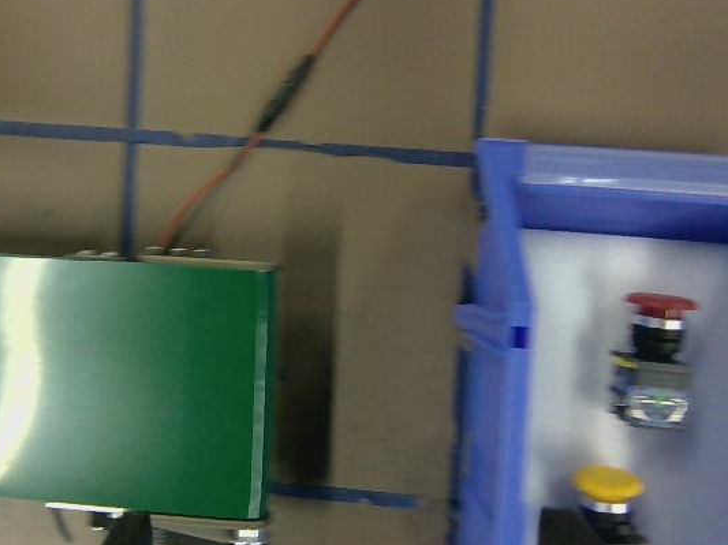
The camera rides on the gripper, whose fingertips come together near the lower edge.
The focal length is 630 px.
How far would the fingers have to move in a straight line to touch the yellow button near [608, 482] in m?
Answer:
0.292m
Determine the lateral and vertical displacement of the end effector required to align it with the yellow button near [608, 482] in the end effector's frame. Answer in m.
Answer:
right 0.178m and down 0.076m
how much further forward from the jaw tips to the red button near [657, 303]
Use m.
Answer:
0.226m
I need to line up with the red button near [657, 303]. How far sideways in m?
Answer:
right 0.207m
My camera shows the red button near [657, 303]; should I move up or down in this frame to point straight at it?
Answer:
up
